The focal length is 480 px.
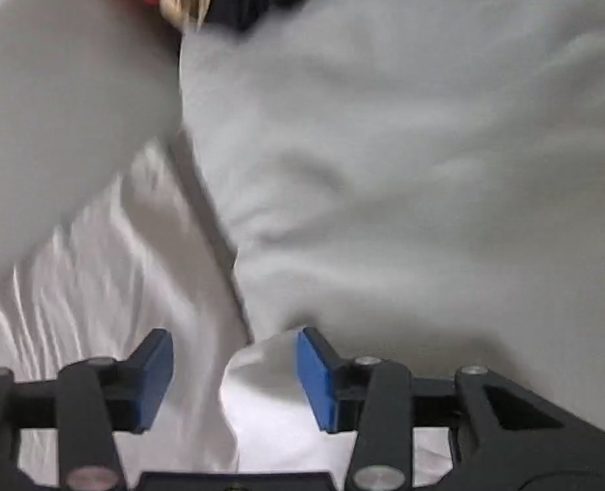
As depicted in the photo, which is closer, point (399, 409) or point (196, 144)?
point (399, 409)

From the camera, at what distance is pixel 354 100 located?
27.5 cm

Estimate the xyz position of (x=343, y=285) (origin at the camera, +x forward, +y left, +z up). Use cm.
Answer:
(24.2, -2.0, -1.9)

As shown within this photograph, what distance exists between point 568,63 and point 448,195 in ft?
0.29

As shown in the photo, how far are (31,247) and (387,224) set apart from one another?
0.47 metres

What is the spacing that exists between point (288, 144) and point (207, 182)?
10.4cm

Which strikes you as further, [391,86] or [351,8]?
[351,8]

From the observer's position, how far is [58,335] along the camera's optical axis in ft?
1.30

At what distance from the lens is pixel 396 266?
0.22m

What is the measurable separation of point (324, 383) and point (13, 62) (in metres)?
0.54

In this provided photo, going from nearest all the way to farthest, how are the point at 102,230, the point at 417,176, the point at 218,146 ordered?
the point at 417,176 → the point at 218,146 → the point at 102,230

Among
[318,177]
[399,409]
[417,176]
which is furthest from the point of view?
[318,177]

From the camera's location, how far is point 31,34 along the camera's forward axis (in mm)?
454

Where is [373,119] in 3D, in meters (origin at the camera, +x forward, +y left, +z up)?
(0.261, -0.040, 0.068)

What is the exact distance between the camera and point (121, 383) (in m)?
0.09

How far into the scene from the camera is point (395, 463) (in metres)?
0.06

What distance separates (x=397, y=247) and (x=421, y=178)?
0.115ft

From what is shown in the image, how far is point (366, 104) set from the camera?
268 mm

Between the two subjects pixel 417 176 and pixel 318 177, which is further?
pixel 318 177

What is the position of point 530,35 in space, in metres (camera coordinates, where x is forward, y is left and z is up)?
(0.213, -0.118, 0.102)

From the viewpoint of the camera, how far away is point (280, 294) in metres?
0.27

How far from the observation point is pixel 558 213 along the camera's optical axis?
17.7cm

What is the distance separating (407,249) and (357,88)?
10.8 cm
